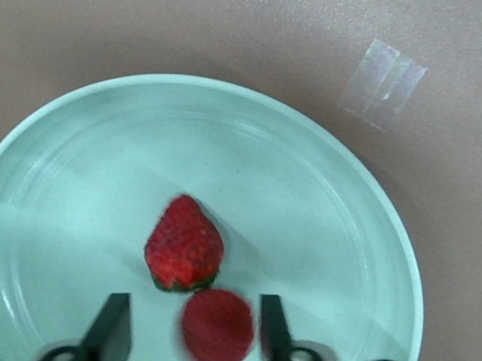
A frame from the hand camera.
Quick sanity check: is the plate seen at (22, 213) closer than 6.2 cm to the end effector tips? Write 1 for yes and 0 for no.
0
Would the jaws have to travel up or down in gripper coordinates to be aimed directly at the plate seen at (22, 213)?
up
